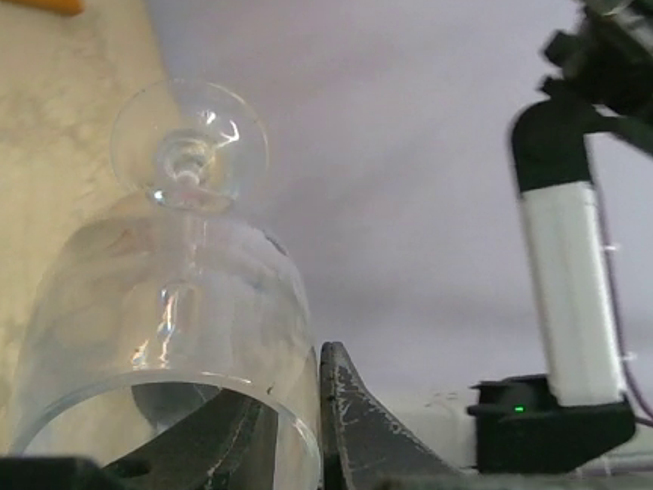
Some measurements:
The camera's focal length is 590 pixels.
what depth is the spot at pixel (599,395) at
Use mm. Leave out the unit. 456
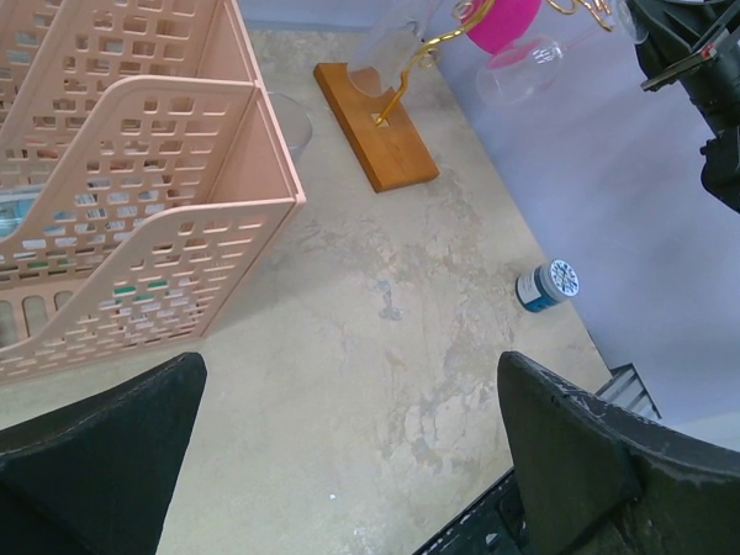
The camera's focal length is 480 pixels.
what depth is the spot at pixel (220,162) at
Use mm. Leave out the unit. 352
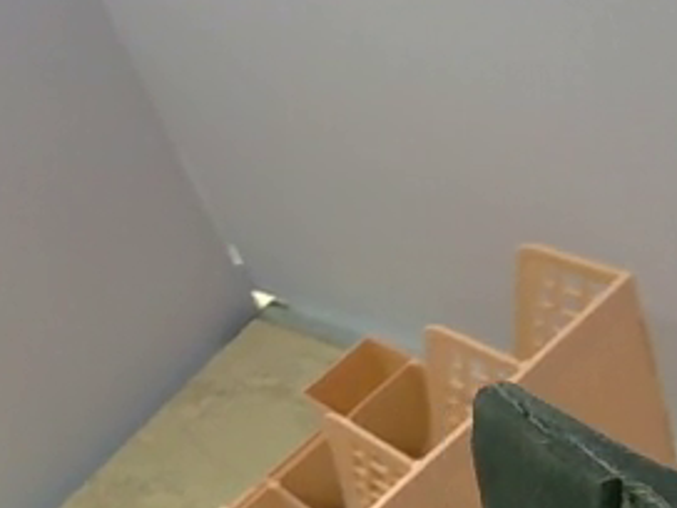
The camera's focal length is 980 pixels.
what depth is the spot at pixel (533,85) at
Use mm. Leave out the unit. 681
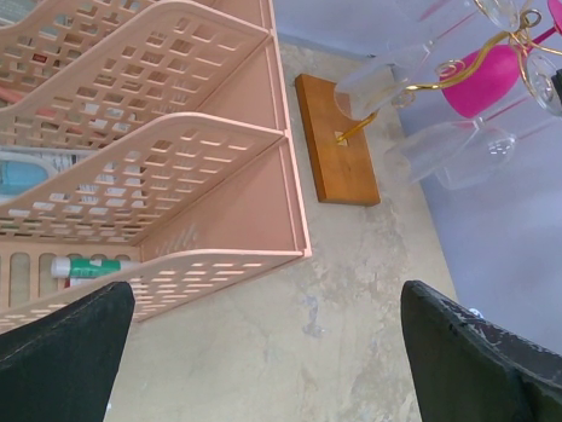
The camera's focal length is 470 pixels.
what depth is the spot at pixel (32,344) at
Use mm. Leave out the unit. 92
